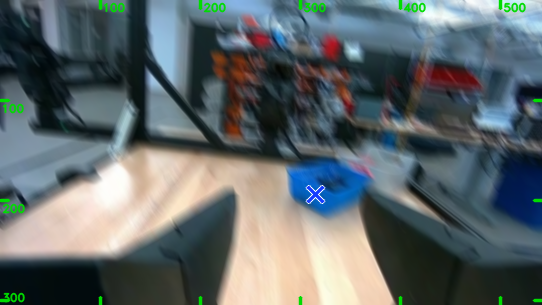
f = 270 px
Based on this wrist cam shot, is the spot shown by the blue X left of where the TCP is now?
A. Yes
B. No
B. No
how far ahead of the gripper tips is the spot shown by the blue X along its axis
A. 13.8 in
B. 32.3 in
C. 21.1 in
A. 13.8 in
